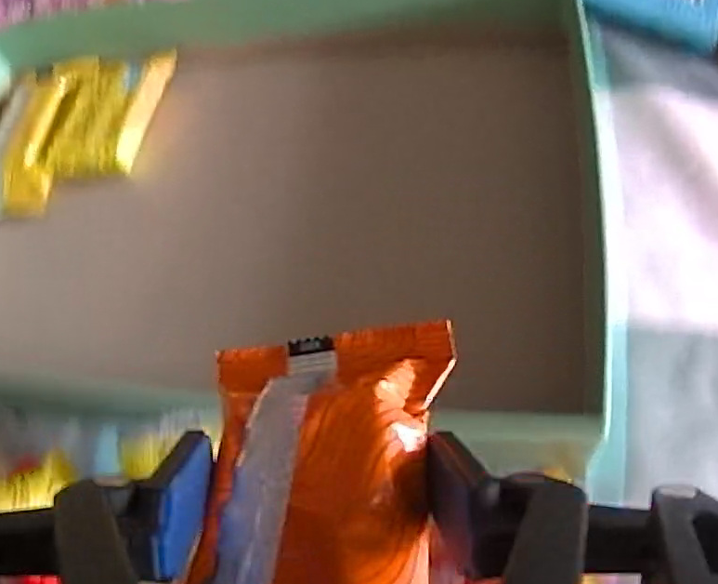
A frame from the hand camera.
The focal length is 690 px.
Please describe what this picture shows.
A gripper holds a shiny orange packet near a shallow mint green box that has yellow wrapped items in its corner.

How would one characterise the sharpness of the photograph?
Somewhat blurry overall

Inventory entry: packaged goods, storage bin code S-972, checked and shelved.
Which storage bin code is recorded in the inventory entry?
The recorded storage bin code is S-972.

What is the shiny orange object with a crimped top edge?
A sealed wrapper or packet

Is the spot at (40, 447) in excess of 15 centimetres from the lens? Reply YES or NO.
YES.

